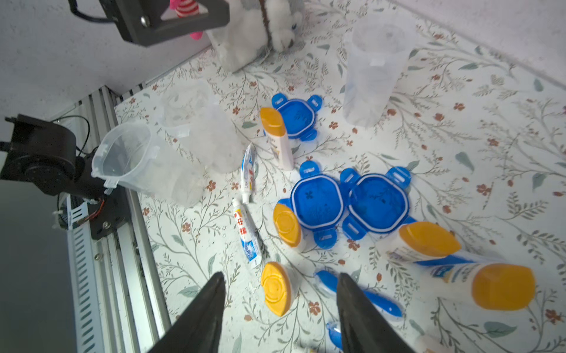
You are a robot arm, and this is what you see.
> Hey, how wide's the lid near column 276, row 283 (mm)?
24 mm
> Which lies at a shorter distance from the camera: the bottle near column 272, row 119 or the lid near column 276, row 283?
The lid
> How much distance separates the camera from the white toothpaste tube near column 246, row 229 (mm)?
306 mm
